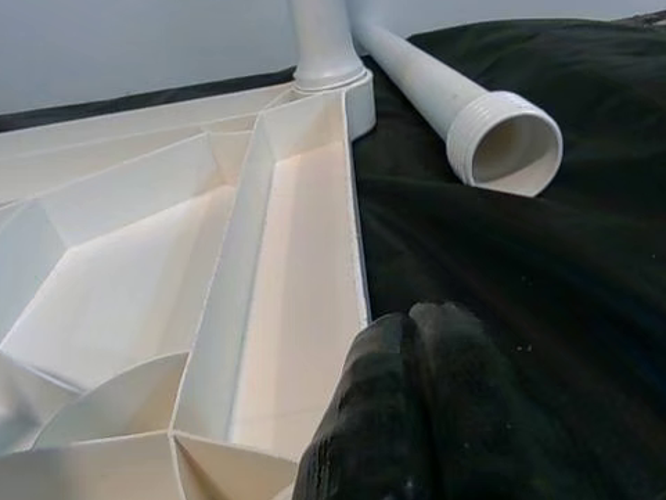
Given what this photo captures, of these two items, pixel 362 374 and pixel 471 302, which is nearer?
pixel 362 374

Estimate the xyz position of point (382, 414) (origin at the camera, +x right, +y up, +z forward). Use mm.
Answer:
(6, -19, 63)

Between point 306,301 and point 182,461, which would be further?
point 306,301

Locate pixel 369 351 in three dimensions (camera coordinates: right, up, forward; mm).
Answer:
(5, -14, 79)

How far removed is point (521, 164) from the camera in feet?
1.033

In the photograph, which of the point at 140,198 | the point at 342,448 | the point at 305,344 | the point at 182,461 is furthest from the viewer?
the point at 140,198

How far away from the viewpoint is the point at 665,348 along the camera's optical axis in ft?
0.610

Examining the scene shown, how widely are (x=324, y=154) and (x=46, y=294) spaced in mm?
172

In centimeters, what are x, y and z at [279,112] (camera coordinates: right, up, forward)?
(-3.2, 8.3, 34.8)

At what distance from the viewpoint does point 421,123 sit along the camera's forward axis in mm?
455

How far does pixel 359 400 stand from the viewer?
6.6cm

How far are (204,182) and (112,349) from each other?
0.141m

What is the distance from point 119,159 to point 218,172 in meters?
0.060

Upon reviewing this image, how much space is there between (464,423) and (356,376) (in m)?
0.017

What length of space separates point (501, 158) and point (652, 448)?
202mm

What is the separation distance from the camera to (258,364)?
199mm

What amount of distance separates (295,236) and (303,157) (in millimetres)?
96

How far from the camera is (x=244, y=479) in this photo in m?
0.138

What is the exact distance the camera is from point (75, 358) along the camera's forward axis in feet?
0.787

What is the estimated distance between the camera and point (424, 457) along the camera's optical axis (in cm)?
5.9

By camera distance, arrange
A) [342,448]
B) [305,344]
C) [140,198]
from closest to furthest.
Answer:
[342,448] → [305,344] → [140,198]

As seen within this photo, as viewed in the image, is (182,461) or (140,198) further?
(140,198)

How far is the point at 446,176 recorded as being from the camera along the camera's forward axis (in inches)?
14.25
